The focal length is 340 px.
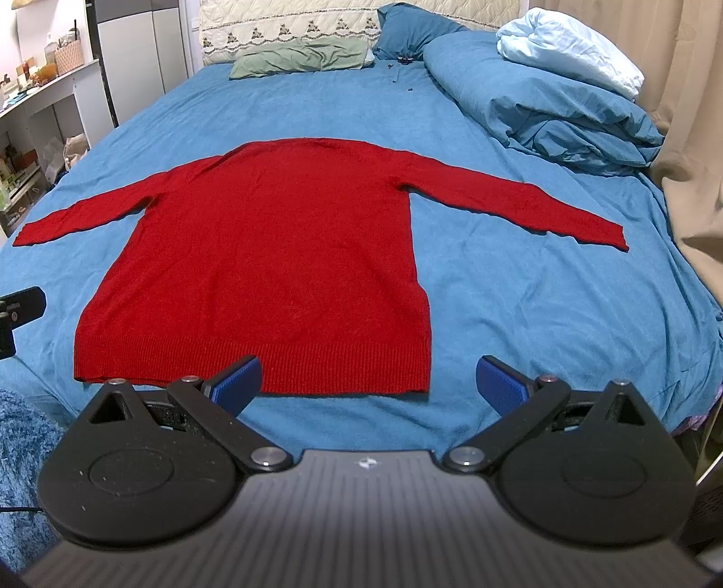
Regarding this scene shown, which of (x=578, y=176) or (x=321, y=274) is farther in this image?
(x=578, y=176)

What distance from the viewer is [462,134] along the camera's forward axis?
2.489 feet

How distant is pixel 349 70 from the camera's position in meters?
1.287

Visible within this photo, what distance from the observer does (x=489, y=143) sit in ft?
2.367

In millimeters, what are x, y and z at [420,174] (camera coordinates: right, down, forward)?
(100, -213, 602)

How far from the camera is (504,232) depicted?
50.2cm

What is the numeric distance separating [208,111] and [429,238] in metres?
0.876

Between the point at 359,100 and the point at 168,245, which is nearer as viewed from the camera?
the point at 168,245

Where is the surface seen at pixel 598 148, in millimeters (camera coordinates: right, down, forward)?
(591, -356, 655)

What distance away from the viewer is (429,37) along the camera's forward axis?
53.47 inches

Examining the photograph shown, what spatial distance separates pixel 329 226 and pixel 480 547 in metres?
0.456

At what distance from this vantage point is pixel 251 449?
6.1 centimetres

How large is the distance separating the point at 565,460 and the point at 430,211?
19.89 inches

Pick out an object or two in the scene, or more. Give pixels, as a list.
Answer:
- curtain (692, 135)

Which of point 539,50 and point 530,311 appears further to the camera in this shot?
point 539,50

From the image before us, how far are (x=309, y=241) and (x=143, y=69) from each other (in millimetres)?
1749

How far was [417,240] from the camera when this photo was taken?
471 millimetres

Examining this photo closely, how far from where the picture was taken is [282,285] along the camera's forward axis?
38.5 centimetres
